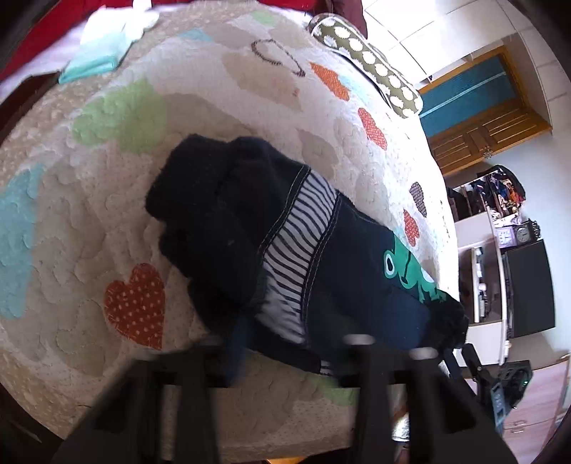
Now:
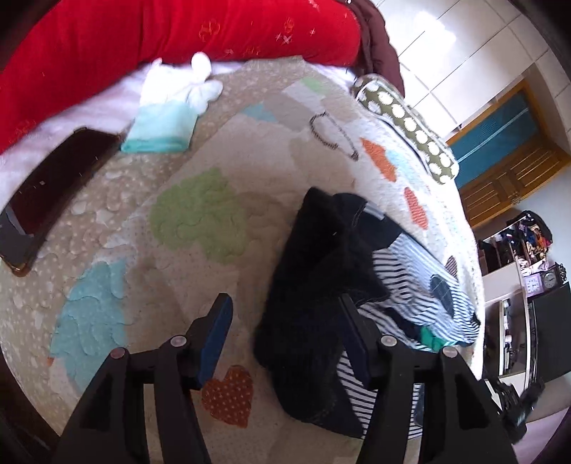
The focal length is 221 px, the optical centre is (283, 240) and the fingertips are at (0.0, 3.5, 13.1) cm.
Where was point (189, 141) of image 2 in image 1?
[120, 59]
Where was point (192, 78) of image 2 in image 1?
[131, 13]
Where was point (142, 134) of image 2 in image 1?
[77, 64]
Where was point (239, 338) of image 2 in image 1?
[148, 231]
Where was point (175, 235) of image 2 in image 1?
[93, 136]
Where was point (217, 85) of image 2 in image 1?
[154, 15]
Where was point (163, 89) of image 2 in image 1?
[102, 27]
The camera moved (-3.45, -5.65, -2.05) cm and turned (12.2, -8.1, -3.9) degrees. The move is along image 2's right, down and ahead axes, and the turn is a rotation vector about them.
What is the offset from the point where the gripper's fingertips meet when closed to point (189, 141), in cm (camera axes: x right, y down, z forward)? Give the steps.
Same point in image 1: (120, 59)
Lens distortion: too large to triangulate
Depth by eye ≈ 18.6 cm
Right of the camera ≈ -9.2 cm
Down from the camera ≈ -9.7 cm
Offset = (right, down, depth) - fingertips = (-9.2, -9.7, 18.6) - (0.0, 3.5, 13.1) = (-9.2, -13.2, 5.5) cm
Would the fingertips close on that exact spot? no
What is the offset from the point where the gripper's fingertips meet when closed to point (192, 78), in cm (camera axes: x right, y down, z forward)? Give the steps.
Same point in image 1: (131, 13)
Lens distortion: too large to triangulate
Depth by eye ≈ 19.2 cm
Right of the camera ≈ -10.7 cm
Down from the camera ≈ -19.3 cm
Offset = (right, down, depth) - fingertips = (-10.7, -19.3, 19.2) - (0.0, 3.5, 13.1) = (-10.7, -22.8, 6.1) cm
Would the fingertips close on that exact spot? no
